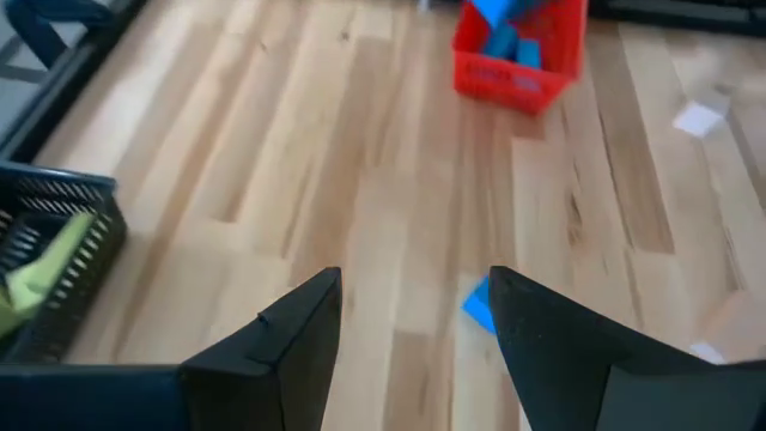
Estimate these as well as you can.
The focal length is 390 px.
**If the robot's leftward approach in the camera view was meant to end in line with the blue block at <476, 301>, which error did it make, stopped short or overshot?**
Overshot.

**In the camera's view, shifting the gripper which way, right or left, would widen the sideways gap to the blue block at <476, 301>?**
Left.

